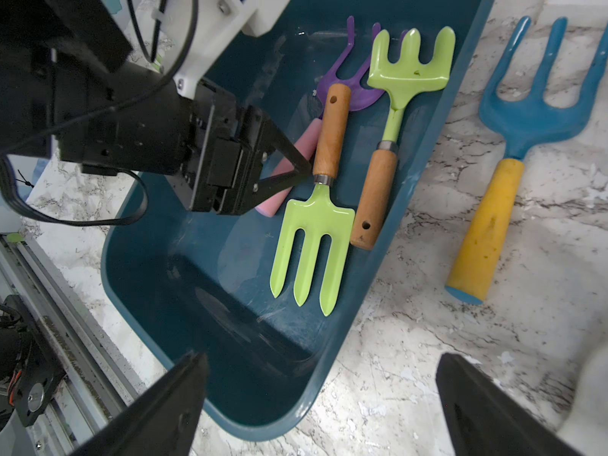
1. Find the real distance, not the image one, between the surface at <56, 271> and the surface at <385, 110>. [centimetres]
53 centimetres
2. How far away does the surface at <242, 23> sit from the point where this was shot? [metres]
0.15 metres
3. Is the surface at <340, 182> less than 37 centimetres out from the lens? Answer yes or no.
yes
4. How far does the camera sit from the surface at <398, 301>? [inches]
8 inches
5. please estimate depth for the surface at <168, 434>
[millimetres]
78 millimetres
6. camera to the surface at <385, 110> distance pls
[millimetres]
239 millimetres
